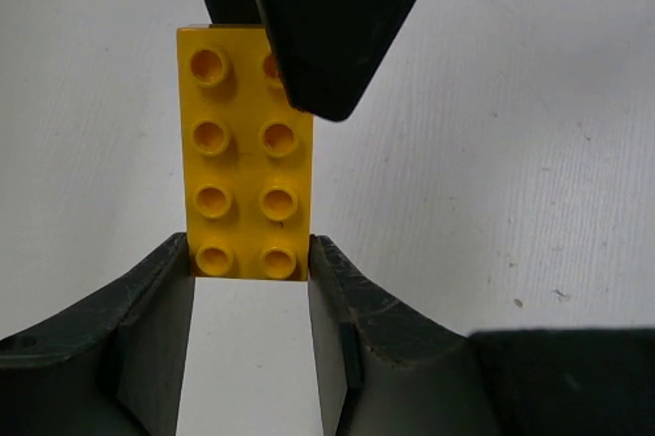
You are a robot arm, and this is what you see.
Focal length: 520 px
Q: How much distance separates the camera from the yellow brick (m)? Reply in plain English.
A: From where the picture was taken, the yellow brick is about 0.124 m away.
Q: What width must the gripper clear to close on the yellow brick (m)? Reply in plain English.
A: Edge to edge, the yellow brick spans 0.031 m.
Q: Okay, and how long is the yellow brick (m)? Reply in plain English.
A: Measured along its longest side, the yellow brick is about 0.063 m.
